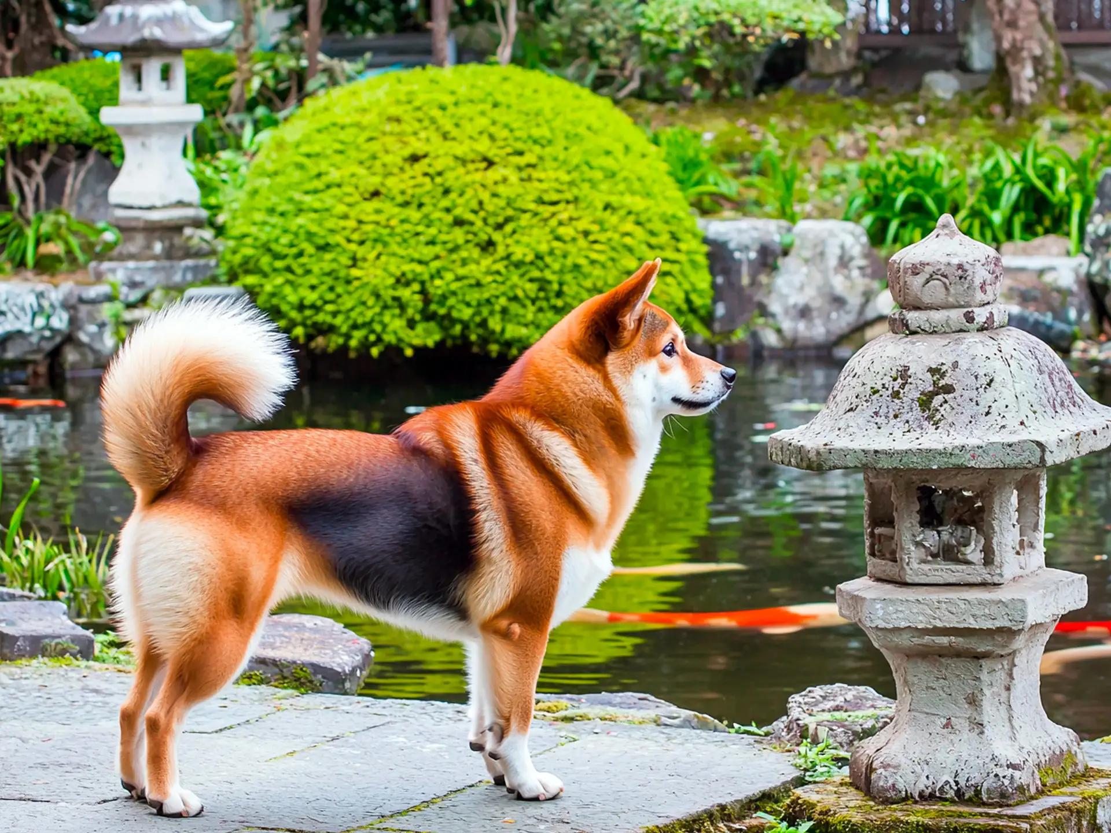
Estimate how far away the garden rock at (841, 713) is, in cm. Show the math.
Opposite edges: (787, 706), (893, 717)
Physical size ~ 28.8 cm
Apparent size = sqrt((893 - 787)**2 + (717 - 706)**2) = 107 px
Focal length ~ 1590 px
Distance from the camera = focal length * physical size / apparent size = 1590 * 28.8 / 107 = 428.0 cm
